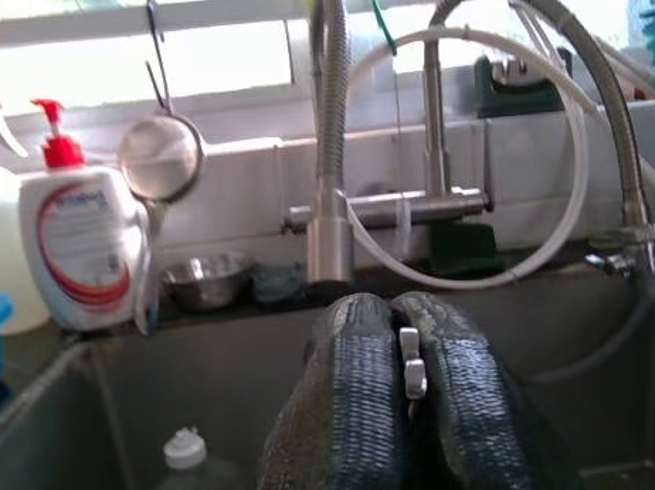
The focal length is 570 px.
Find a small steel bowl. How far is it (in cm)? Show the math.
Position in the image: (202, 283)
Edge pixels: (166, 290), (250, 276)
Size in pixels = √((250 − 166)² + (290 − 276)²) = 85 px
True size ≈ 7.3 cm
Depth = focal length × true size ÷ size in pixels = 570 × 7.3 ÷ 85 = 49.0 cm
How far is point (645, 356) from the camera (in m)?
0.531
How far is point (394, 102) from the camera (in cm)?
51.6
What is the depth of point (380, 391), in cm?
6.7
